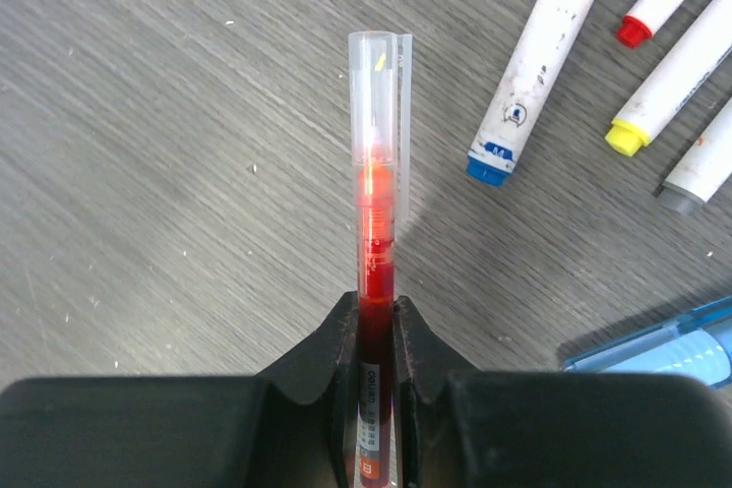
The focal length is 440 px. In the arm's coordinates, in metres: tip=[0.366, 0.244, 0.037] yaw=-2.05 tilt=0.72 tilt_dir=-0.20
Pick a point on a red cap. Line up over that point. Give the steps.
Red cap: pixel (634, 33)
Spot straight below the gripper: (389, 284)
Offset right in the image ≈ 0.076 m
Offset up in the image ≈ 0.083 m
Image right, in the arm's axes = (cos(yaw), sin(yaw)) = (cos(-2.05), sin(-2.05)) = (-0.461, -0.887)
Image up, in the arm's axes = (-sin(yaw), cos(yaw)) = (0.887, -0.461)
Move = offset right * image right + offset up * image up = 0.076 * (-0.461, -0.887) + 0.083 * (0.887, -0.461) = (0.039, -0.106) m
New position = tip + move = (0.366, 0.244) + (0.039, -0.106) = (0.405, 0.138) m
Length of the move = sqrt(0.039^2 + (-0.106)^2) = 0.113 m
Already lined up (within 0.02 m)? 0.113 >= 0.02, so no
